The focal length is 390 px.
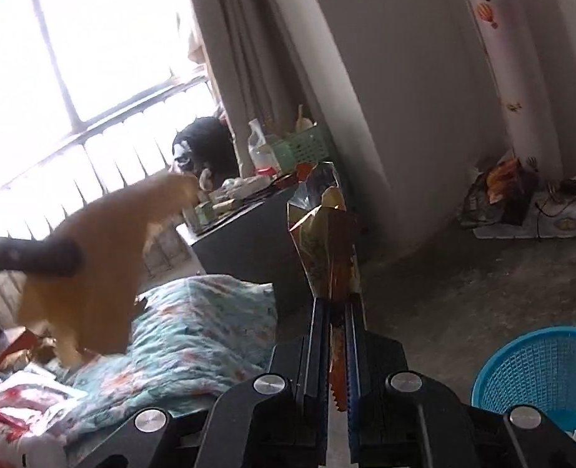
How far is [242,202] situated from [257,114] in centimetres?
40.2

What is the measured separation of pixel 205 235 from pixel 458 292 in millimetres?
787

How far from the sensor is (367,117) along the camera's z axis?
1.232 metres

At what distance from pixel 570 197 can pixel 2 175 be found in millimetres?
3016

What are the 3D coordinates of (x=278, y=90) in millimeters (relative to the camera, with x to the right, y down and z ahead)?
(-45, -574, 1480)

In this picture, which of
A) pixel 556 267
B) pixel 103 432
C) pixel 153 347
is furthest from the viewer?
pixel 556 267

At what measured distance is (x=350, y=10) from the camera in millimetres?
1128

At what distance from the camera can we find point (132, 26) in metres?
2.264

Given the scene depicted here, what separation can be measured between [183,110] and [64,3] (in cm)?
128.3

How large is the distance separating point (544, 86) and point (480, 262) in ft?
2.093

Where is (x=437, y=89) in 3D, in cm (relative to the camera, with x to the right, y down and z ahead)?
(55.5, -54.7, 129.8)

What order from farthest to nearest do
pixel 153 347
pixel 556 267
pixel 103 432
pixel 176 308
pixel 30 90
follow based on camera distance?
pixel 30 90 → pixel 556 267 → pixel 176 308 → pixel 153 347 → pixel 103 432

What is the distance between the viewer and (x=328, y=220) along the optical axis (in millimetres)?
110

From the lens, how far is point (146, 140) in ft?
7.606

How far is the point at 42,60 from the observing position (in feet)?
6.814

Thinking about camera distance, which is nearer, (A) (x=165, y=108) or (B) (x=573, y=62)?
(B) (x=573, y=62)

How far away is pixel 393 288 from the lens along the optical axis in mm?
1213

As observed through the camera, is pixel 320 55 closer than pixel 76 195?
Yes

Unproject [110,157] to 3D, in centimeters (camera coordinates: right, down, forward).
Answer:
(-115.0, -47.3, 225.1)

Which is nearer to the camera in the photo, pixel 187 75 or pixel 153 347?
pixel 153 347

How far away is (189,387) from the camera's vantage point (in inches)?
14.31

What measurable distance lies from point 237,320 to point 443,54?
4.111 ft

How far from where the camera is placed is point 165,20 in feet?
7.055
